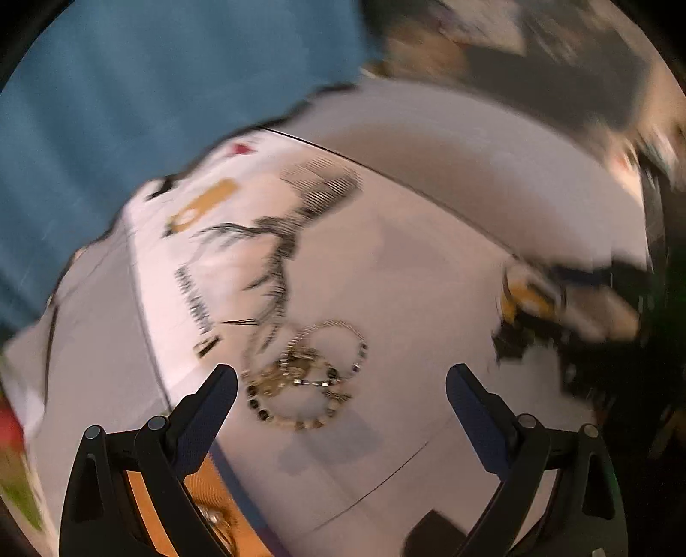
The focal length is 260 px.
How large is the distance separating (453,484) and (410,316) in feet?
0.428

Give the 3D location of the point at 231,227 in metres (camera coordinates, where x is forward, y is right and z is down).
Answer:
(0.287, -0.129, -0.075)

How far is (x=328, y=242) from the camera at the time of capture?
248 mm

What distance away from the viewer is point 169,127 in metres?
0.294

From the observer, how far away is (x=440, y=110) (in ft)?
1.233

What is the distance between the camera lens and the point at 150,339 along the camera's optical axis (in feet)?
0.742

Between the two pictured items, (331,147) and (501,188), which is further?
(331,147)

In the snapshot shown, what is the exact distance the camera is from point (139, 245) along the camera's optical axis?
0.317m

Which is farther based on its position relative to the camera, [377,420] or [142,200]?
[142,200]

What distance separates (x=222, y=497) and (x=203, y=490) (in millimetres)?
20

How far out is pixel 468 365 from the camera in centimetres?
17.0

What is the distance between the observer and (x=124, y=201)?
36.0 centimetres

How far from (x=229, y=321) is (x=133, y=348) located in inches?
5.46

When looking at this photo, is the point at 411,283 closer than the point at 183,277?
Yes

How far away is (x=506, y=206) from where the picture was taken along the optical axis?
23.9 cm

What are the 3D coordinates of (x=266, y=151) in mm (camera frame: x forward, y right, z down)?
(373, -122, -225)

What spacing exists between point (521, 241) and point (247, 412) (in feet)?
0.948

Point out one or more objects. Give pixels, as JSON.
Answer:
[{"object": "tray", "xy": [214, 505]}]
